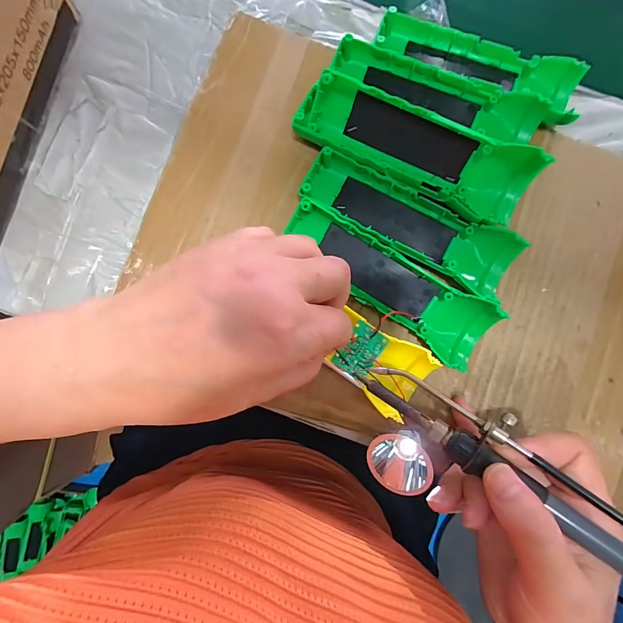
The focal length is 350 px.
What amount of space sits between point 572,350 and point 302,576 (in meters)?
0.250

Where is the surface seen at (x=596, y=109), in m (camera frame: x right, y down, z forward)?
(0.239, -0.169, 0.295)

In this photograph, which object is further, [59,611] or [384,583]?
[384,583]

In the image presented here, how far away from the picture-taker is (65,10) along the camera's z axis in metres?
0.258

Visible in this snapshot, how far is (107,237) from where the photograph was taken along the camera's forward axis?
26.8 cm

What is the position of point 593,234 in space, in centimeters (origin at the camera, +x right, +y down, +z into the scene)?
(22.4, -6.2, 28.0)

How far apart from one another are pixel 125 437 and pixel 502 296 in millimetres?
396

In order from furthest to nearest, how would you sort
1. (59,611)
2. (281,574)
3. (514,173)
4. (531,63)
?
(531,63) > (514,173) > (281,574) > (59,611)

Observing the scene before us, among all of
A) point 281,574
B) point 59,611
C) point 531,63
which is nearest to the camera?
point 59,611

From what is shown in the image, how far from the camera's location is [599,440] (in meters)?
0.269

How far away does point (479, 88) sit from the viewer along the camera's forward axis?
0.860 feet

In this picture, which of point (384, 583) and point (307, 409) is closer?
point (384, 583)

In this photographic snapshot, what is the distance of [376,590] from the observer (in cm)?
19.7

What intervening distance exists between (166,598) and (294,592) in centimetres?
6.3

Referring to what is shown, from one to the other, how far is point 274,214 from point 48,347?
6.79 inches

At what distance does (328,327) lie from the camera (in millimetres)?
169

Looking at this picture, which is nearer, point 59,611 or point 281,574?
point 59,611

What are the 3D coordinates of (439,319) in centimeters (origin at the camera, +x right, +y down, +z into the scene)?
(9.4, 0.6, 26.0)

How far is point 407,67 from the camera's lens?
26.8cm

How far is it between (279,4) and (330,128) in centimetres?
11.9

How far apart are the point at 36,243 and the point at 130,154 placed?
0.097m

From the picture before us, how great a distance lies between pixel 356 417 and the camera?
0.266 metres

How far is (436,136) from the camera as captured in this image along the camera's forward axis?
0.829ft
